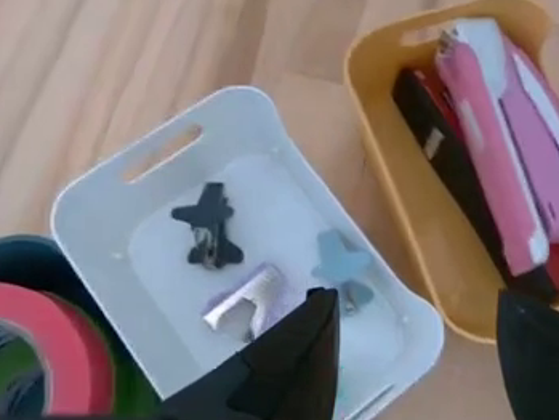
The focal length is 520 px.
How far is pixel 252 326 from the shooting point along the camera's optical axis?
343mm

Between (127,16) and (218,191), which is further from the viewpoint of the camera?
(127,16)

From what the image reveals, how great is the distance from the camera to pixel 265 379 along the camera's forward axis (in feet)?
0.223

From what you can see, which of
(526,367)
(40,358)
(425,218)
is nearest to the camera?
(526,367)

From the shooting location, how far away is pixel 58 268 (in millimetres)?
310

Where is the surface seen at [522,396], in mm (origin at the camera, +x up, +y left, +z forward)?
(-33, -42, 84)

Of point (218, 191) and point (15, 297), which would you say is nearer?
point (15, 297)

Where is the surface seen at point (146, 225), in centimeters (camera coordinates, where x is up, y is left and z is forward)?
(-1.0, 8.5, 36.3)

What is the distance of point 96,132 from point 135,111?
0.030 metres

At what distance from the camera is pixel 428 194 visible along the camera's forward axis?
36.1 cm

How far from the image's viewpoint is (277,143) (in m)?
0.356

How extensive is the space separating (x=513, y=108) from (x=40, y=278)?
0.294 m

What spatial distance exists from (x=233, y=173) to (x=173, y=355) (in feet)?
0.422

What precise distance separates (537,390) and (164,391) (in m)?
0.222

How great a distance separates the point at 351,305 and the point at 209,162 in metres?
0.134

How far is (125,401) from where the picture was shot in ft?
0.976

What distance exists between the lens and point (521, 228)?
0.272m

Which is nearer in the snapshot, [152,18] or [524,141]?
[524,141]

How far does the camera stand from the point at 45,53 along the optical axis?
1.395ft

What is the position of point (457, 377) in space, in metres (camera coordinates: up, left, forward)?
(-0.112, -0.118, 0.329)

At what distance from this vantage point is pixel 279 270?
13.99 inches

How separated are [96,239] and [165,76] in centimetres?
14.4

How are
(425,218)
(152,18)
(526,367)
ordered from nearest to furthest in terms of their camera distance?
(526,367) < (425,218) < (152,18)
